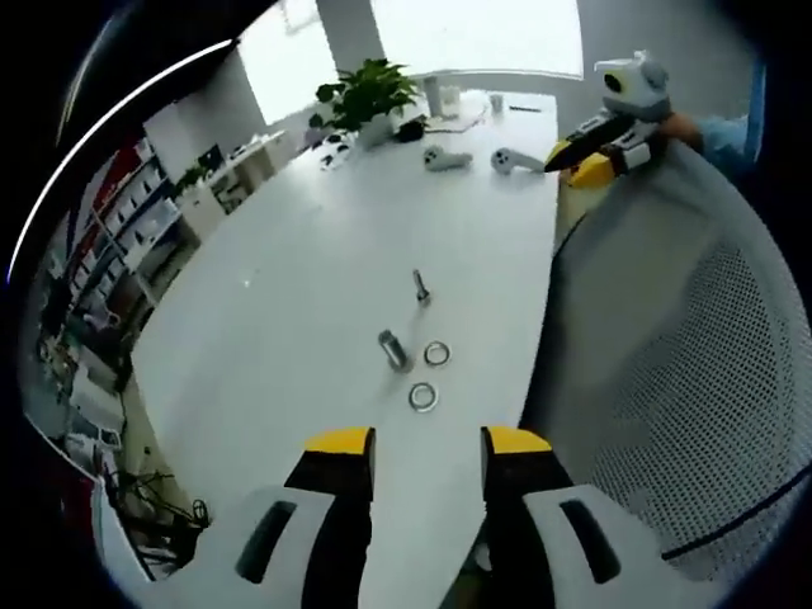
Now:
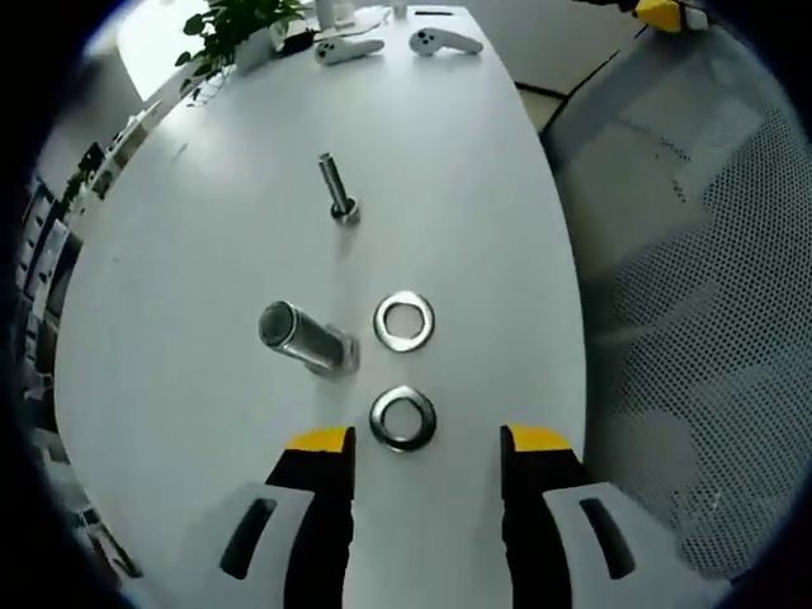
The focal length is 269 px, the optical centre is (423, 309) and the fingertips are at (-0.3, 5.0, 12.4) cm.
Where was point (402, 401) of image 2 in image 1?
[426, 389]
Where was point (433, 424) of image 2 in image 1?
[436, 401]
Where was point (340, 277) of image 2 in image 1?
[412, 327]
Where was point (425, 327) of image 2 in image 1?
[449, 358]
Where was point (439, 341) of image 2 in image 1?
[454, 365]
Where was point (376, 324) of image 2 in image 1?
[425, 351]
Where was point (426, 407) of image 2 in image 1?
[437, 394]
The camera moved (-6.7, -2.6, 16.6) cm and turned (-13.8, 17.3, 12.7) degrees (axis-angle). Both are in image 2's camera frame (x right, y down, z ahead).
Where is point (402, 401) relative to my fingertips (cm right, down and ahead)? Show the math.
Match in image 1: (426, 389)
Lens distortion: small
Without the rotation = (426, 389) rotated by (13.8, -17.3, -12.7) degrees = (355, 330)
Disparity in y = 330 - 401 = -71 px
Pixels from centre = 330 - 309 = 21 px
Depth = (focal length · move down - pixels from centre · move ahead) / disparity = (269 · (-2.6) - 21 · 16.6) / (-71) = (-699.4 - 348.6) / (-71) = -1048 / (-71) = 14.8 cm
Right of the camera ≈ -1.2 cm
Down from the camera ≈ 5.3 cm
From the fingertips = (right, down, depth) - fingertips = (-1.2, 5.3, 14.8) - (-0.3, 5.0, 12.4) = (-0.9, 0.3, 2.4) cm
Is that point where the fingertips would close? no
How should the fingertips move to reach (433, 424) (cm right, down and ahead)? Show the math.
Match in image 1: (436, 401)
Lens distortion: small
Without the rotation = (436, 401) rotated by (13.8, -17.3, -12.7) degrees = (368, 338)
Disparity in y = 338 - 424 = -86 px
Pixels from centre = 338 - 309 = 29 px
Depth = (focal length · move down - pixels from centre · move ahead) / disparity = (269 · (-2.6) - 29 · 16.6) / (-86) = (-699.4 - 481.4) / (-86) = -1180.8 / (-86) = 13.7 cm
Right of the camera ≈ 0.5 cm
Down from the camera ≈ 6.3 cm
From the fingertips = (right, down, depth) - fingertips = (0.5, 6.3, 13.7) - (-0.3, 5.0, 12.4) = (0.8, 1.3, 1.3) cm
Is that point where the fingertips would close? maybe
